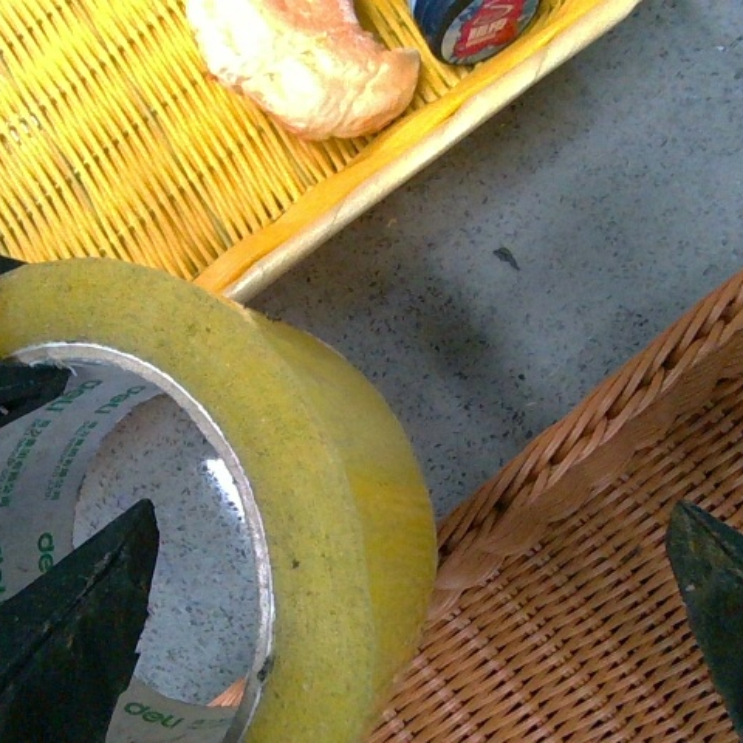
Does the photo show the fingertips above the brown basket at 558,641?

yes

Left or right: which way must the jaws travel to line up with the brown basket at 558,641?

right

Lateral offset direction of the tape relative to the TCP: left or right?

left

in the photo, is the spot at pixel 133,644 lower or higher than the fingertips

lower

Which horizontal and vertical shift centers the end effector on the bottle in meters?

right by 0.034 metres / up by 0.068 metres

